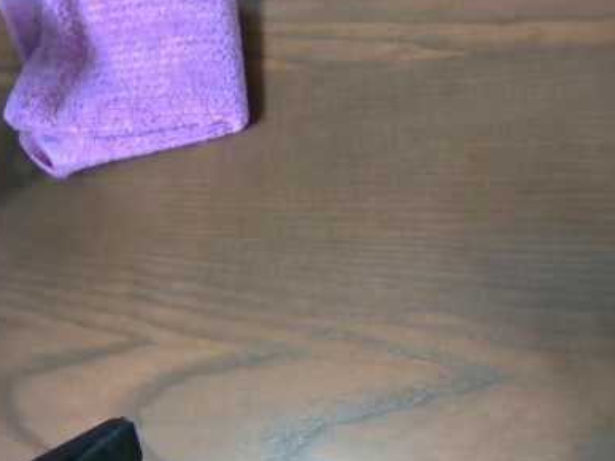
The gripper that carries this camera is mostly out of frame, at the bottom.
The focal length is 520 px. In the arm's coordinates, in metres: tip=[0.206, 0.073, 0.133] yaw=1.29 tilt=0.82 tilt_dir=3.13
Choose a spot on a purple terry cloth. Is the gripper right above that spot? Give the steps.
Purple terry cloth: at (131, 85)
Spot straight below the gripper: (472, 459)
Gap right in the image ≈ -0.187 m
Gap up in the image ≈ 0.207 m
Image right, in the arm's axes = (cos(yaw), sin(yaw)) = (cos(1.29), sin(1.29)) = (0.277, 0.961)
Image up, in the arm's axes = (-sin(yaw), cos(yaw)) = (-0.961, 0.277)
Move = gap right · image right + gap up · image up = -0.187 · (0.277, 0.961) + 0.207 · (-0.961, 0.277) = (-0.251, -0.122) m
Goal = tip + move = (0.206, 0.073) + (-0.251, -0.122) = (-0.045, -0.049) m
Length of the move = √((-0.251)² + (-0.122)²) = 0.279 m
Lined up (within 0.02 m)? 0.279 ≥ 0.02, so no
